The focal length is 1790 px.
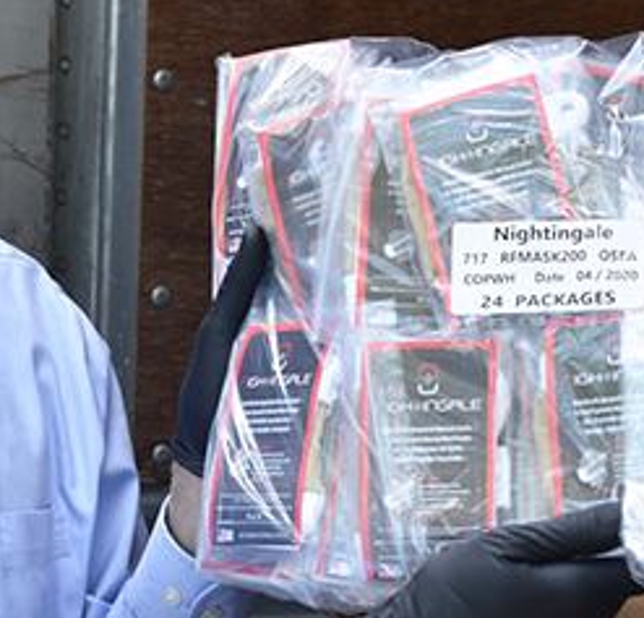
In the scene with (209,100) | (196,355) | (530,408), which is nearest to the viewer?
(530,408)

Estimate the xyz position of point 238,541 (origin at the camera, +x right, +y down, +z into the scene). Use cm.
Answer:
(-6, 16, 123)

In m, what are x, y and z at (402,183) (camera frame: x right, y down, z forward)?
(0.05, -0.08, 1.18)

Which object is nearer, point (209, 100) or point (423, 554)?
point (423, 554)

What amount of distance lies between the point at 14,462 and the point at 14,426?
1.5 inches

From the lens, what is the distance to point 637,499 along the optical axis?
1.10 m

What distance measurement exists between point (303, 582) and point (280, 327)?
0.18 m

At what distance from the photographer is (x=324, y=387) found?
1.19 m

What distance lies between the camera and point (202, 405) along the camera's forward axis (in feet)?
4.48

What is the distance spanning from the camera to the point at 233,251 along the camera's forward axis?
1311mm

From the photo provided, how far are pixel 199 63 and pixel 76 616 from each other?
2.76ft

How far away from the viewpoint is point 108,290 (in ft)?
7.21

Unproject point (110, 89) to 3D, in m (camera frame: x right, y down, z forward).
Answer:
(-0.26, -0.27, 2.20)

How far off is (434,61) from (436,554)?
13.0 inches

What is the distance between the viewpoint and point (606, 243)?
1.15 metres

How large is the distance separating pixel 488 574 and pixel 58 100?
131 cm

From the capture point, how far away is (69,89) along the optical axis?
2249mm

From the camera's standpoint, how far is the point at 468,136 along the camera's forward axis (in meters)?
1.18

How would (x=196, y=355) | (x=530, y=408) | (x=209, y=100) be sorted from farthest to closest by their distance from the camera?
(x=209, y=100), (x=196, y=355), (x=530, y=408)

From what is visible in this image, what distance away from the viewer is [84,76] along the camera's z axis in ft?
7.36

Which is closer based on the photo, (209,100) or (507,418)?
(507,418)

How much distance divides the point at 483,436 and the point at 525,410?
0.03 metres
